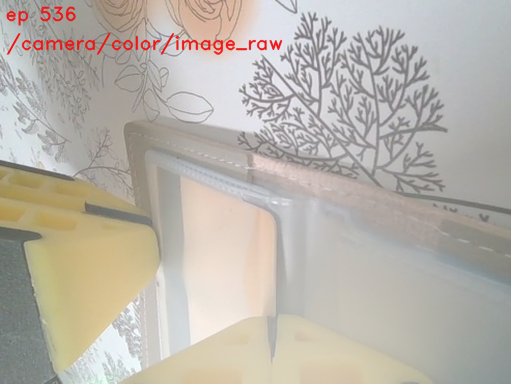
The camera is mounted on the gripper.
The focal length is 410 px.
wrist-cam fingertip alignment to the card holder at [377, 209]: 0.7 inches right, then 1.5 inches up
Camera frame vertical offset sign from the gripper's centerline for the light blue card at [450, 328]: Up
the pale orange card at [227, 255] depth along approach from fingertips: 0.6 inches
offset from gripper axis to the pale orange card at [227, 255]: 0.4 inches left, then 0.5 inches up
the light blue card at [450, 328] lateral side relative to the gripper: Right
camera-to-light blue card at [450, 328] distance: 2.6 inches
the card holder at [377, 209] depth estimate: 2.8 inches
